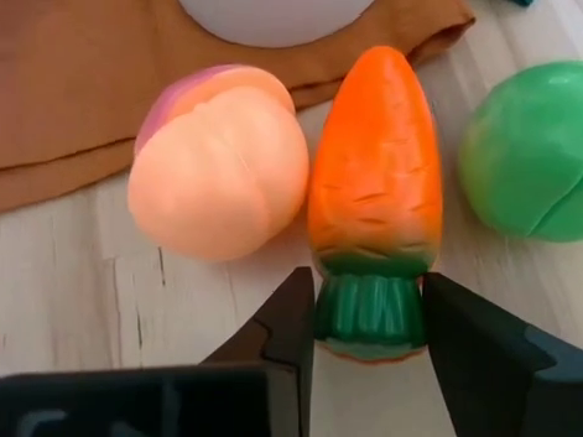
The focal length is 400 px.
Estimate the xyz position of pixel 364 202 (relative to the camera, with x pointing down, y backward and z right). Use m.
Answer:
(-0.004, -0.097, 0.018)

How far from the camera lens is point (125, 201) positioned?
0.15 metres

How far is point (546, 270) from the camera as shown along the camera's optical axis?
0.394 ft

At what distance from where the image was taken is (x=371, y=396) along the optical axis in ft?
0.39

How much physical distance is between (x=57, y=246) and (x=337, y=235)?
10.6cm

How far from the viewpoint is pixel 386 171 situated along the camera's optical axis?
98 mm

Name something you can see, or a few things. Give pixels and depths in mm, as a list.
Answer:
- green round toy fruit (562,151): 88 mm
- toy carrot (373,192): 97 mm
- toy peach (220,162): 98 mm

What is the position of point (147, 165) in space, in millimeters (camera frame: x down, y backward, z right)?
(-13, -101, -34)

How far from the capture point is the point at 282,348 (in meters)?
0.07

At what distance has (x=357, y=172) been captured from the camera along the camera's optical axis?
0.331 ft

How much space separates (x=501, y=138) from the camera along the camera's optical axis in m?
0.10

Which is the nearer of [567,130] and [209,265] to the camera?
[567,130]

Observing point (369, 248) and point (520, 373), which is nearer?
point (520, 373)

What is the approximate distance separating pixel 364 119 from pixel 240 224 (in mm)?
43

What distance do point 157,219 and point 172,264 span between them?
4.0cm

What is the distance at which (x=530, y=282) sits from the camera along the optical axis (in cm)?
12.0

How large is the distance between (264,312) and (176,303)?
0.07 m
